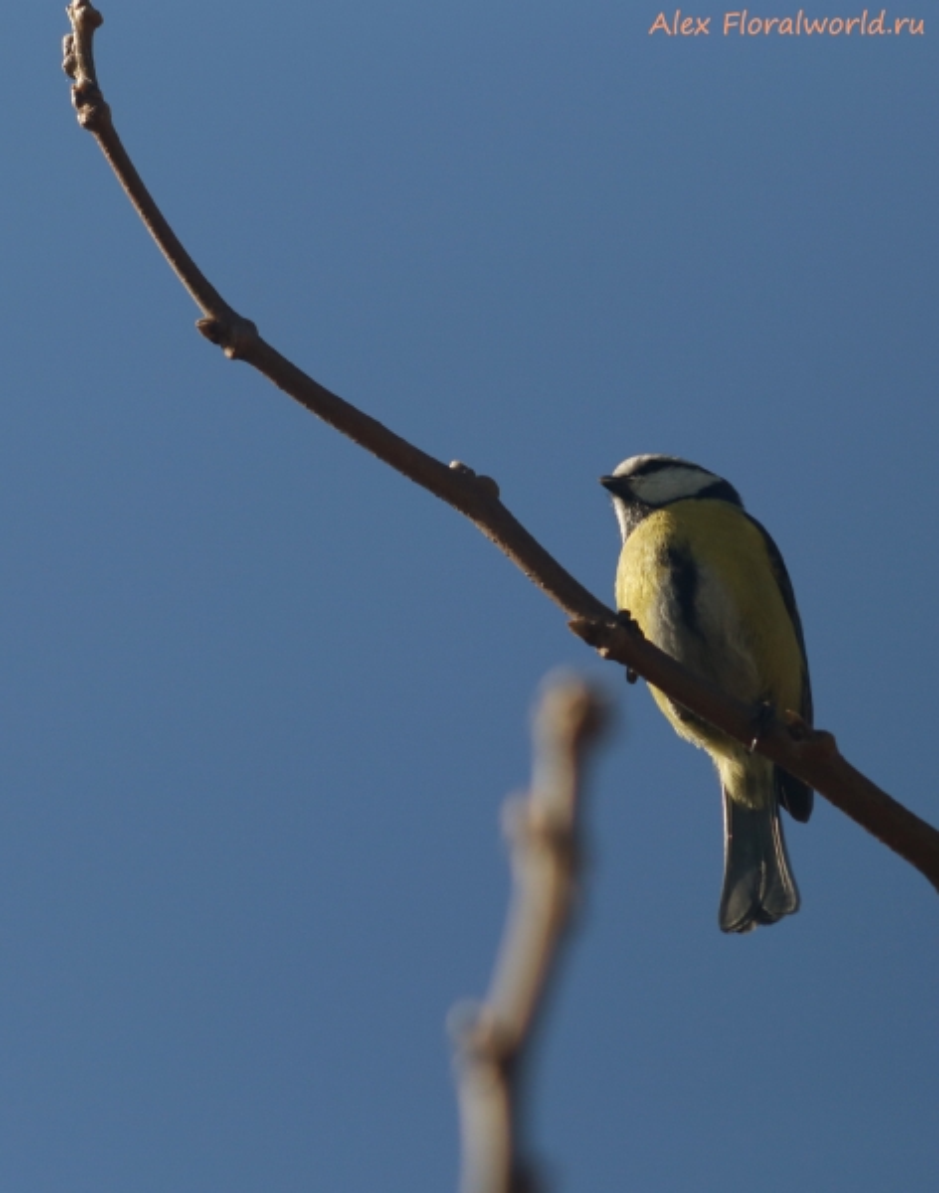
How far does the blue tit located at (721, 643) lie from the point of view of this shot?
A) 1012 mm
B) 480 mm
B
